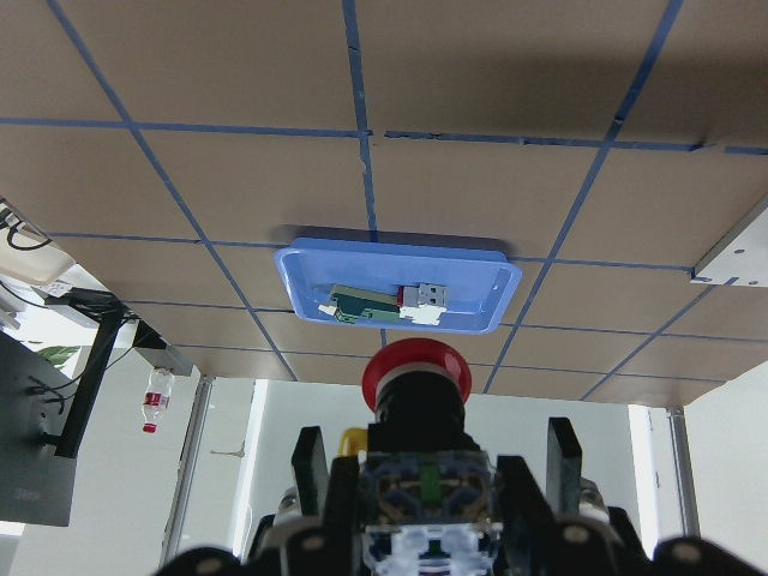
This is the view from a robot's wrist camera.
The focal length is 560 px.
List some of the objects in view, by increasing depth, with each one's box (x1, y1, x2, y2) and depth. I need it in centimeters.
- white metal bracket: [692, 196, 768, 287]; 68.2 cm
- blue plastic tray: [275, 239, 522, 334]; 83.3 cm
- black monitor: [0, 332, 77, 526]; 109.8 cm
- plastic bottle: [142, 367, 174, 433]; 140.6 cm

